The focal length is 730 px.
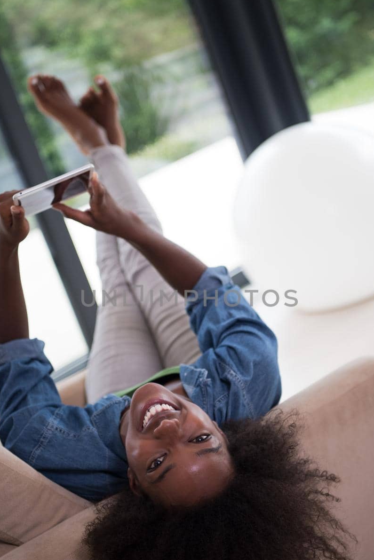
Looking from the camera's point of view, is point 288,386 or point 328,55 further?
point 328,55

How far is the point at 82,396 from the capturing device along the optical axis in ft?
7.16

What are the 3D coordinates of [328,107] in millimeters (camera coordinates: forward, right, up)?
(3801, 731, 892)

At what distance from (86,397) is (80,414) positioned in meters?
0.58

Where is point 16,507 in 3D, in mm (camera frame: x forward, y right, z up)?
(1291, -304, -405)

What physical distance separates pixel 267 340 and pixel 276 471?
429mm

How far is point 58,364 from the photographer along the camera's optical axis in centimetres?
340

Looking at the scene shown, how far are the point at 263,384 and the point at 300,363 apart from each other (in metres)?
1.30

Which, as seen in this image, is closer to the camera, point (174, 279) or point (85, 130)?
point (174, 279)

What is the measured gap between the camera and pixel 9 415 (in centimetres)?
164

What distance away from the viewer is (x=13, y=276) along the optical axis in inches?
71.6

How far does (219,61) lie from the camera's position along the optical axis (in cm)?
395

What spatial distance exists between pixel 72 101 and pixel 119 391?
49.4 inches

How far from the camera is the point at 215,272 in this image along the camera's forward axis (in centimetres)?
180

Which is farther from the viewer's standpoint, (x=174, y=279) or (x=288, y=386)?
(x=288, y=386)

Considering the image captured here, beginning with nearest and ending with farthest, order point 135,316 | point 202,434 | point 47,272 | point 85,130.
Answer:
1. point 202,434
2. point 135,316
3. point 85,130
4. point 47,272

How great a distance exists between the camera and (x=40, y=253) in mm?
3311

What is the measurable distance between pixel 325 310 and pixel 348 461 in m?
1.82

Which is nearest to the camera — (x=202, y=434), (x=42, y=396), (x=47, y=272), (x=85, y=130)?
(x=202, y=434)

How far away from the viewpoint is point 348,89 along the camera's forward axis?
145 inches

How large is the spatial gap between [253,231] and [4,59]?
138cm

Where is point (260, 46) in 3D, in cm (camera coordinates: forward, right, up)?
(389, 39, 123)

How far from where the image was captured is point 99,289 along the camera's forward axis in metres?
3.55
